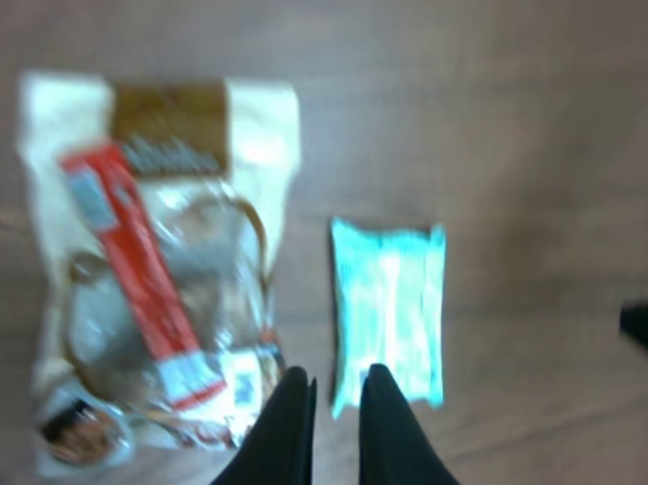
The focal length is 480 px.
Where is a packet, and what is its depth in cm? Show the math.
Pixel: (162, 163)
Edges: (158, 87), (158, 446)
Apparent span = 446 - 87 = 359 px
True span: about 21.2 cm
Distance from the camera = focal length * true span / apparent span = 480 * 21.2 / 359 = 28.3 cm
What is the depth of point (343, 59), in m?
0.315
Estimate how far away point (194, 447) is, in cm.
31.4
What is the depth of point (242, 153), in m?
0.284
